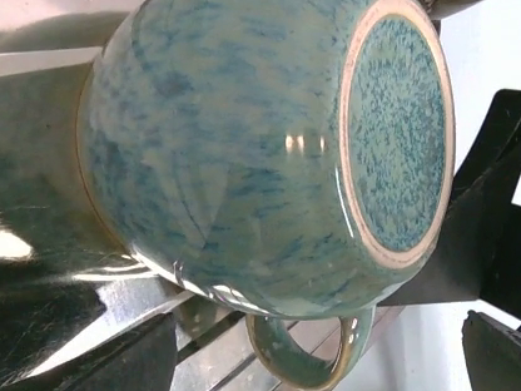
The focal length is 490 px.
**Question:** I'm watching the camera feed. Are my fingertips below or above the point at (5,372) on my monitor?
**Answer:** above

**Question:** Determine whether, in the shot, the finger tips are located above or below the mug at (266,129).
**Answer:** below

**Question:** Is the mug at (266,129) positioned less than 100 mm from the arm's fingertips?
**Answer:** yes

